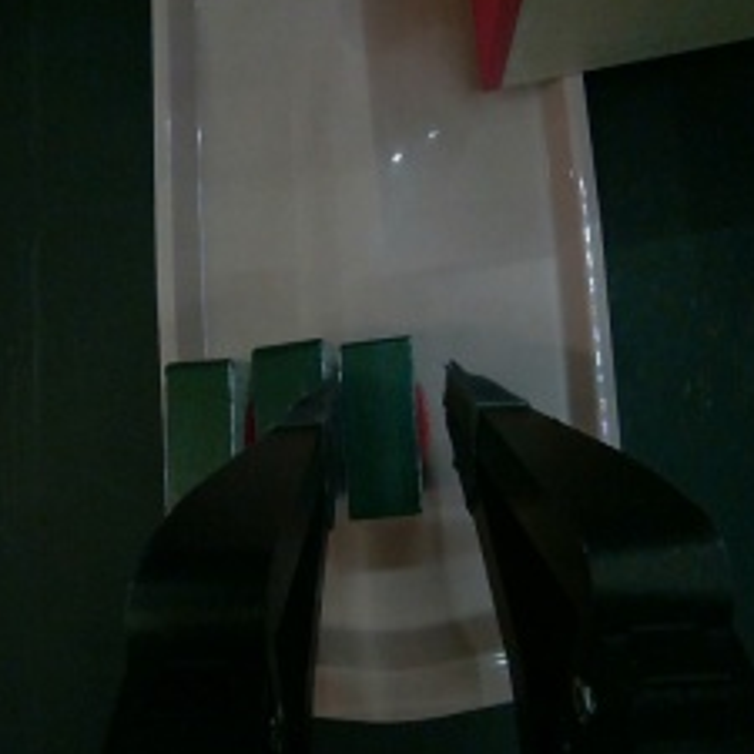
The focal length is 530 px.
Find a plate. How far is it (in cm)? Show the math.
Location: (309, 145)
Endpoints: (158, 327), (605, 288)
Apparent size = √((605 - 158)² + (327 - 288)²) = 449 px
Real size ≈ 14.7 cm
Depth = focal length × real size / apparent size = 530 × 14.7 / 449 = 17.4 cm
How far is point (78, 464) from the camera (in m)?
0.184
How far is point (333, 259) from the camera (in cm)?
18.2
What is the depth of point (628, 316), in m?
0.172
